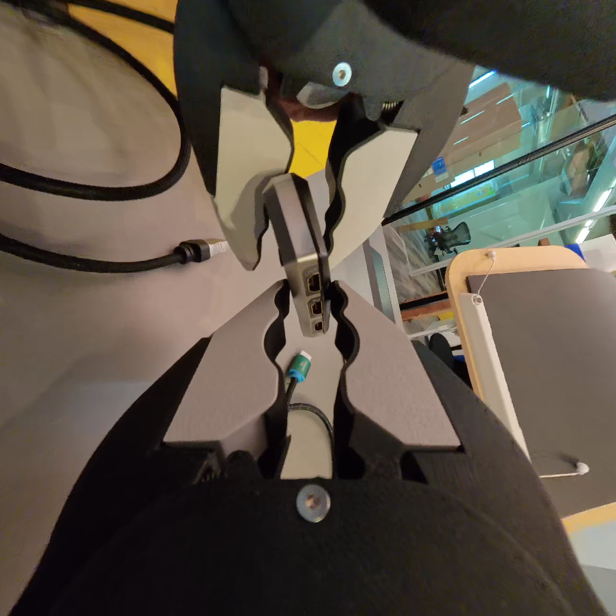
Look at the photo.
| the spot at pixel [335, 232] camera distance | 0.142 m. |
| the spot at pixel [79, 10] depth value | 0.195 m. |
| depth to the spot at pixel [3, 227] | 0.142 m. |
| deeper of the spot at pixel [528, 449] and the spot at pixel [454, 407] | The spot at pixel [528, 449]. |
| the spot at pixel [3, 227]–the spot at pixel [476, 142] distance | 4.092 m. |
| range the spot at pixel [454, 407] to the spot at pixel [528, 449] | 0.347 m. |
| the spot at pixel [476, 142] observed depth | 3.165 m. |
